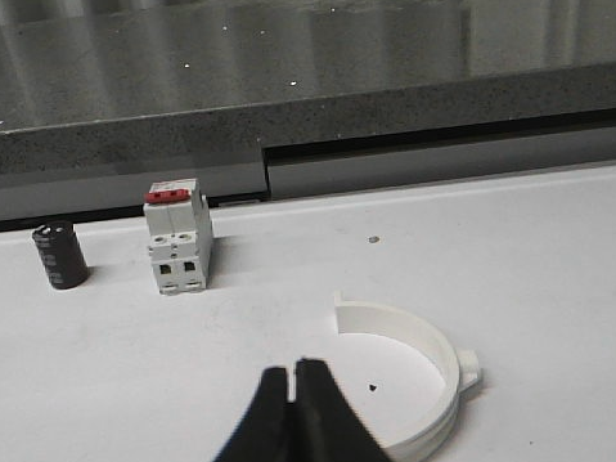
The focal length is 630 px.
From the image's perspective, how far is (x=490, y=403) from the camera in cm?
34.7

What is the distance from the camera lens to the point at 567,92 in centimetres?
54.1

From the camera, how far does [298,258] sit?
49.8 cm

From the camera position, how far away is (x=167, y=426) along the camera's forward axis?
1.164 feet

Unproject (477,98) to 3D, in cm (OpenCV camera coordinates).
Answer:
(14.2, -11.1, 53.9)

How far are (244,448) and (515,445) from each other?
273 millimetres

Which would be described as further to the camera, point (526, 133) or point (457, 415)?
point (526, 133)

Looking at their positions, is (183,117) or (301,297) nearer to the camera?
(301,297)

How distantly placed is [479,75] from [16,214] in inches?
16.90

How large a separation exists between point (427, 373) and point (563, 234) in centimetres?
18.8

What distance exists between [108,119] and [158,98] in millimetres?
59

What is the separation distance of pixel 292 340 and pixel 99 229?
25.6 centimetres

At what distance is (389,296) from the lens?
44.2 cm

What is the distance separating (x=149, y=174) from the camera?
0.561 m

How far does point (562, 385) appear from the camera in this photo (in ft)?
1.158

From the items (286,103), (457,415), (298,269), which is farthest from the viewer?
(286,103)

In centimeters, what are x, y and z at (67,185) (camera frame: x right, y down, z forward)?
(-21.5, -4.0, 56.2)

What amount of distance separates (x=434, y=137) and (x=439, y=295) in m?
0.198

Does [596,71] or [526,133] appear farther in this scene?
[526,133]

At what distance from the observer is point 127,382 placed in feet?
1.283

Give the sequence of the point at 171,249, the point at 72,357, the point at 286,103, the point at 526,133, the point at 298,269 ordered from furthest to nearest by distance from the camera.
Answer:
1. the point at 526,133
2. the point at 286,103
3. the point at 298,269
4. the point at 171,249
5. the point at 72,357

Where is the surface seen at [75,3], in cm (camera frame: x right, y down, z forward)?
(-39.1, -38.1, 106.4)

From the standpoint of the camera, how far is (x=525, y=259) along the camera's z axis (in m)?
0.464
